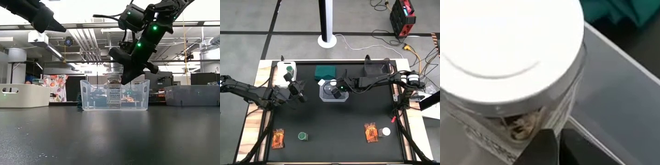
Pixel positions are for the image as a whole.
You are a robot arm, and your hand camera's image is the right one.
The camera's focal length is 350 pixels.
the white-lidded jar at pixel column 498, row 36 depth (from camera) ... 3.5 inches
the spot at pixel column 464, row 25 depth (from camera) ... 3.5 inches
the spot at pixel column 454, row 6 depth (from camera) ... 3.6 inches
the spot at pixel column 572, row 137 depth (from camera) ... 3.8 inches
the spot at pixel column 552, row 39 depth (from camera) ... 3.5 inches
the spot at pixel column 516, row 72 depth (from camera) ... 3.4 inches
